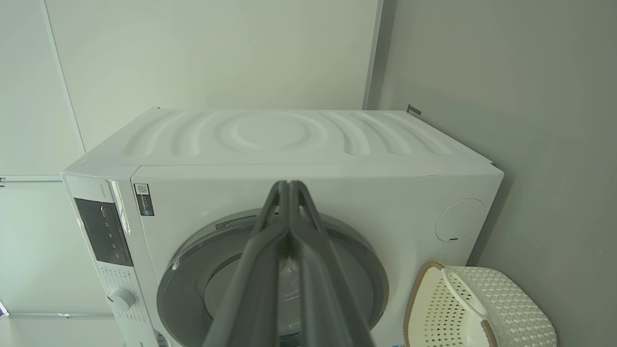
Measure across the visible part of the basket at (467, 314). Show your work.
Real size ≈ 26.2 cm
Endpoints: (405, 314), (544, 314)
Size in the image = 544 - 405 = 139 px
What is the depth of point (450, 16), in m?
0.709
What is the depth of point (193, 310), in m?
0.592
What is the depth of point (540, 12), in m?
0.470
